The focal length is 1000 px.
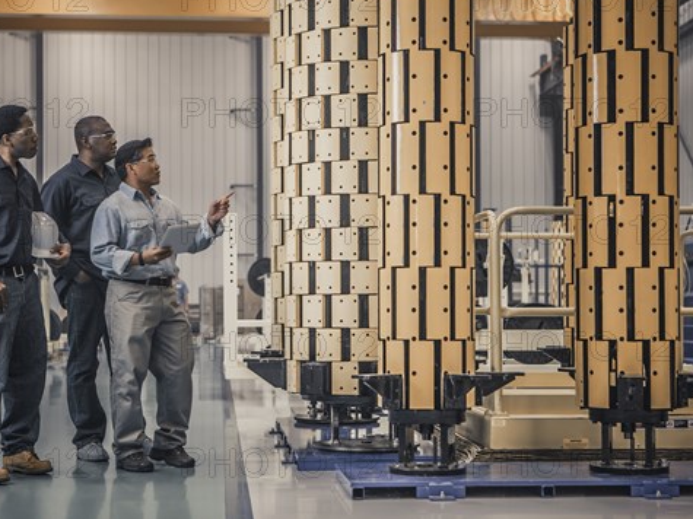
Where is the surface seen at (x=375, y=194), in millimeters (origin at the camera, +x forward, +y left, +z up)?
(6597, -192, 428)

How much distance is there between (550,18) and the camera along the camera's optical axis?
47.8 feet

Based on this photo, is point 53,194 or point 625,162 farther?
point 53,194

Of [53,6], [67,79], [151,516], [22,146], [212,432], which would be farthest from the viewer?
[67,79]

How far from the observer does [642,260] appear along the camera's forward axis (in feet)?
17.3

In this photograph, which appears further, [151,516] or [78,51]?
[78,51]

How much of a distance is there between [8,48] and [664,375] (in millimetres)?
20090

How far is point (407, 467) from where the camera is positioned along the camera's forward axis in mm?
5314

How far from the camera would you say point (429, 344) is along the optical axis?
5120mm

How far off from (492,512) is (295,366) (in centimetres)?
225

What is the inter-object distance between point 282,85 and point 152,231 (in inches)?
110

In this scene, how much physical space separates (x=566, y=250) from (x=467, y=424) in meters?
1.47

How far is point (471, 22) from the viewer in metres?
5.36

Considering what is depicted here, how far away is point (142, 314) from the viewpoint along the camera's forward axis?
5.79 metres

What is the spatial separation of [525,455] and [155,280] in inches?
96.3

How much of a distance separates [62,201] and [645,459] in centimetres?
382

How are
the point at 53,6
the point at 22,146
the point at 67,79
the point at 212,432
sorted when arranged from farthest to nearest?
1. the point at 67,79
2. the point at 53,6
3. the point at 212,432
4. the point at 22,146

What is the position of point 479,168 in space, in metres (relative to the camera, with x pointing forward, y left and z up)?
(22.78, -3.01, 2.07)

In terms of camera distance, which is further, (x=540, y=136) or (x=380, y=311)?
(x=540, y=136)

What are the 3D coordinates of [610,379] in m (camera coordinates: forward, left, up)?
(5.30, -1.39, -0.64)

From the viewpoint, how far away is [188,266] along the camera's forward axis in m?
22.9

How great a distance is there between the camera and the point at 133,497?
507 cm

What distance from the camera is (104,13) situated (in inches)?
541
